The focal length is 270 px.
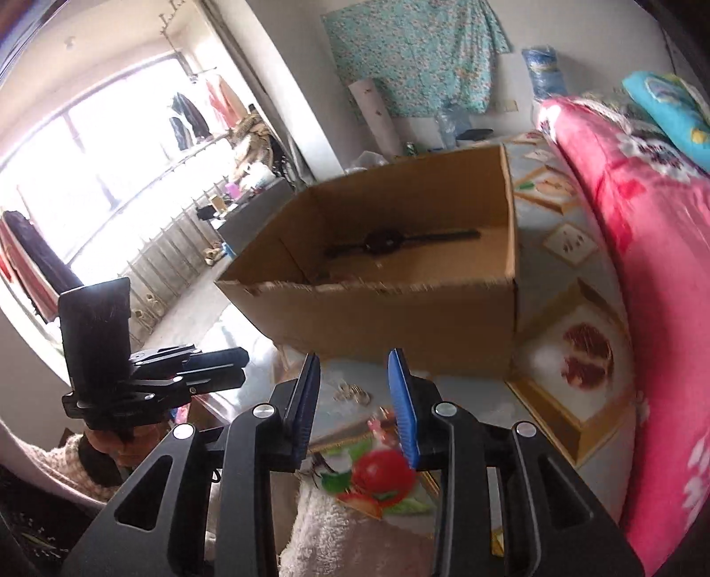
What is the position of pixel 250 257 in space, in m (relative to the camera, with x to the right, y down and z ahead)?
(-0.129, -0.046, 0.331)

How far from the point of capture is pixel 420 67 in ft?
4.773

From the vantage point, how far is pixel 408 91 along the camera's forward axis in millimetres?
1647

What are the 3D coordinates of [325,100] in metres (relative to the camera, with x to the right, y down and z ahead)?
(-0.194, -1.409, 1.635)

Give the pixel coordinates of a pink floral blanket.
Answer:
[657, 266]

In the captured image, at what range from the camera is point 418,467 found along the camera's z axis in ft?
0.219

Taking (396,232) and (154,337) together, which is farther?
(154,337)

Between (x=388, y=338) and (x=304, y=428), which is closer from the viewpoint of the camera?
(x=304, y=428)

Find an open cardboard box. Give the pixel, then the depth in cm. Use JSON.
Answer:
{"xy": [400, 320], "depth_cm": 18.2}

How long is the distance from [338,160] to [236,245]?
0.929m

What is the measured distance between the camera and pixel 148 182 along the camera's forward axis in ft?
5.991

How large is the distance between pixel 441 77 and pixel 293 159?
1302 mm

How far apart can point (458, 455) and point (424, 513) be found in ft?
0.468

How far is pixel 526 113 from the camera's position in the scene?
1.370 metres

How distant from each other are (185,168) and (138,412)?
2.782 meters

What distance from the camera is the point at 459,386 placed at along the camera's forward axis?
0.204 meters

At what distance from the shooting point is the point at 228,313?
0.463 meters

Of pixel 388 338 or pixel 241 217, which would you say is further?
pixel 241 217

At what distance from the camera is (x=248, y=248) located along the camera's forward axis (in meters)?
0.327

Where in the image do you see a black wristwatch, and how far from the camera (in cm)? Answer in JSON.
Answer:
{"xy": [382, 240], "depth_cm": 37.9}
